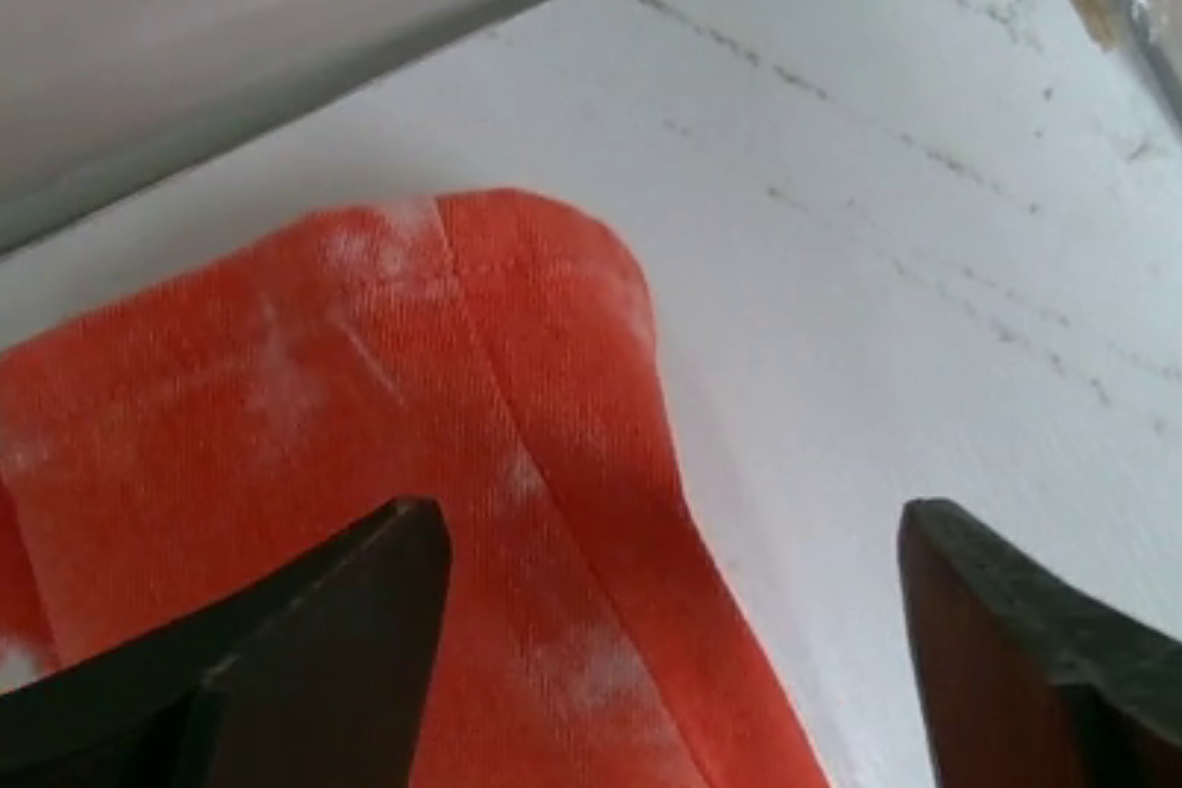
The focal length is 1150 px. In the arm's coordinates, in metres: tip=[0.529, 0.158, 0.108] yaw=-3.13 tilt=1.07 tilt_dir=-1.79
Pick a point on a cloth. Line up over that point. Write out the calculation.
Cloth: pixel (498, 701)
Spot straight below the gripper: (510, 529)
Offset right in the image ≈ -0.004 m
Offset up in the image ≈ -0.033 m
Image right, in the arm's axes = (cos(yaw), sin(yaw)) = (cos(-3.13), sin(-3.13)) = (-1.000, -0.012)
Image up, in the arm's axes = (-sin(yaw), cos(yaw)) = (0.012, -1.000)
Move = offset right * image right + offset up * image up = -0.004 * (-1.000, -0.012) + (-0.033) * (0.012, -1.000) = (0.004, 0.033) m
Goal = tip + move = (0.529, 0.158) + (0.004, 0.033) = (0.533, 0.191) m
Length of the move = sqrt(0.004^2 + 0.033^2) = 0.033 m
Lined up to begin with (within 0.02 m)? 0.033 >= 0.02, so no
